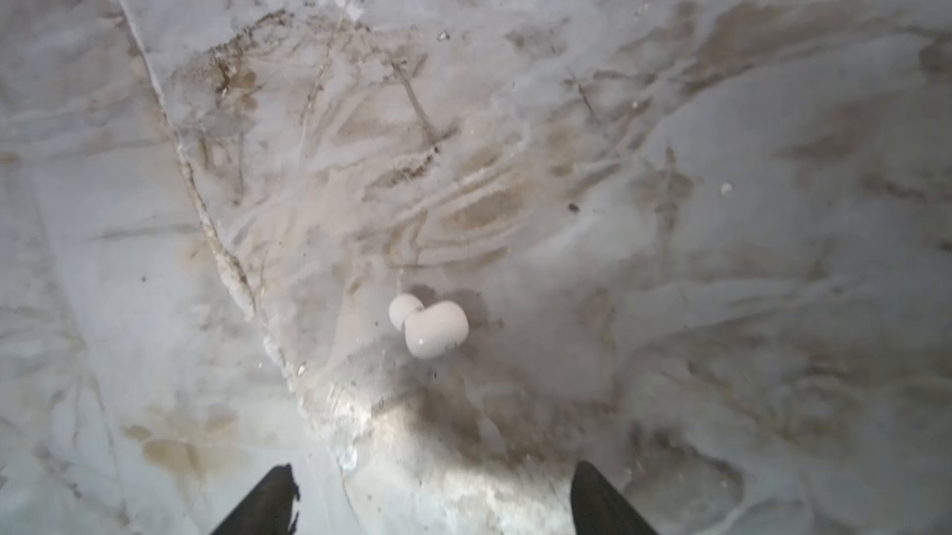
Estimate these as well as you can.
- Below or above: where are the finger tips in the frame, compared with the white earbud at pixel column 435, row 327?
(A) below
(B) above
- A
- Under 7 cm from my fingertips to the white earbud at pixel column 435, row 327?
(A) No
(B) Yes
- B
